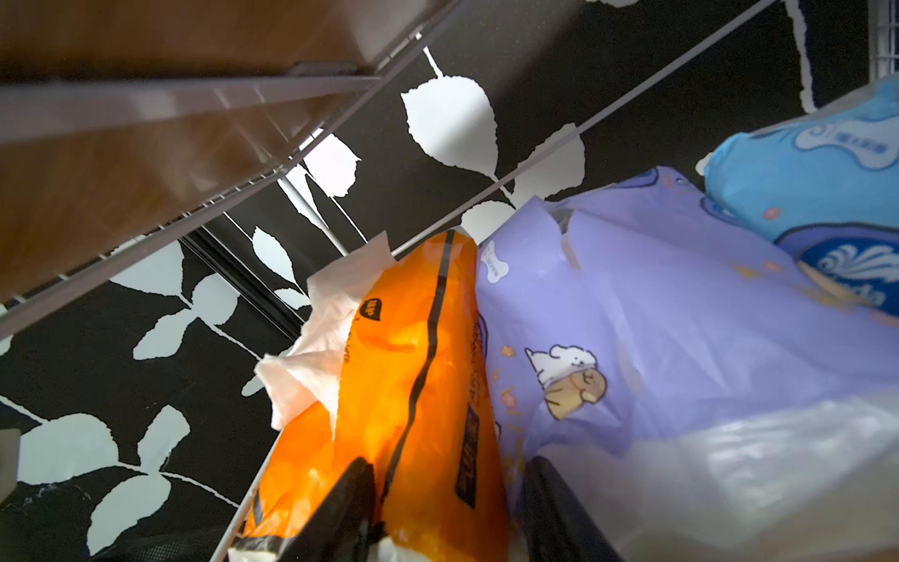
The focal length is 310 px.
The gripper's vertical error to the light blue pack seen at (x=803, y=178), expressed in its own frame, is 3 inches up.
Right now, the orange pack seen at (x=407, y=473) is 1 inch from the gripper tips.
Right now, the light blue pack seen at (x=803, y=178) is 5 inches from the gripper tips.
